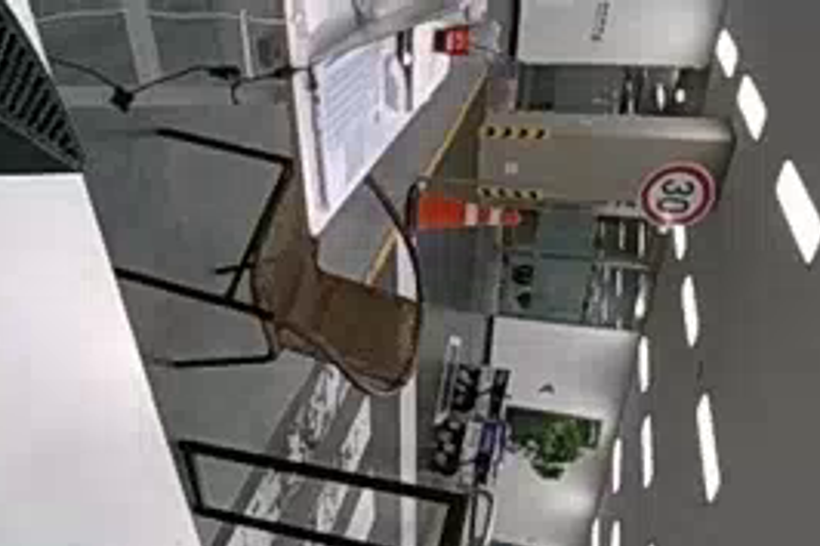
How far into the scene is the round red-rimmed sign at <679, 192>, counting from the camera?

approximately 14.6 feet

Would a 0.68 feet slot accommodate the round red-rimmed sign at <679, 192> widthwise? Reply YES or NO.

NO

